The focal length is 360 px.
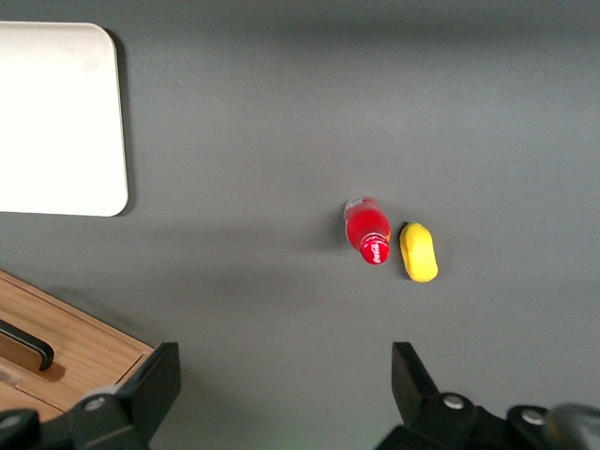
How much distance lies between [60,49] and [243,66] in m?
0.25

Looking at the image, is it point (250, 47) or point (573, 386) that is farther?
point (573, 386)

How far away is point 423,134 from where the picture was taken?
49.5cm

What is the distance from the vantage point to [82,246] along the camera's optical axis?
0.56 metres

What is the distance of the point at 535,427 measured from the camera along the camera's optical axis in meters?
0.08

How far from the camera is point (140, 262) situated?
560 millimetres

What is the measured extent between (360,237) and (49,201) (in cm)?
47.8

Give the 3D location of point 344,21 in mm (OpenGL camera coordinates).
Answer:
(52, 266, -466)

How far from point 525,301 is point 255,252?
41.6 cm

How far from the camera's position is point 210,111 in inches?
19.75

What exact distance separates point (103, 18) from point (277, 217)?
1.165 ft

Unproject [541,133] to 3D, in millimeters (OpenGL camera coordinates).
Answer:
(323, 125, -487)

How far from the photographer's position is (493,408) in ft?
1.94

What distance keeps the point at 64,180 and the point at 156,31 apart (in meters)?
0.26

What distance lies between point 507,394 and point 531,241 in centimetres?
26.0

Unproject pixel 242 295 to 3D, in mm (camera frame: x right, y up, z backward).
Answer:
(-97, -110, -565)

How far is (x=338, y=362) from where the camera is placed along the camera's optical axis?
1.916 ft

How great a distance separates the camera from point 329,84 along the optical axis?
1.594 ft

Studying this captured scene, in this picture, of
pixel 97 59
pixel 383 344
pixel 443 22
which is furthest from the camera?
pixel 383 344

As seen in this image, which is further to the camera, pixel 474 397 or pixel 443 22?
pixel 474 397

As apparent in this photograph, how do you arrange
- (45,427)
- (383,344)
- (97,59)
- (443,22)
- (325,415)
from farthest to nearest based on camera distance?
(325,415) → (383,344) → (97,59) → (443,22) → (45,427)

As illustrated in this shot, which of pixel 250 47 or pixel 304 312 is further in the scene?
pixel 304 312

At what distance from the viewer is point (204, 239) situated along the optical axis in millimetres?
546
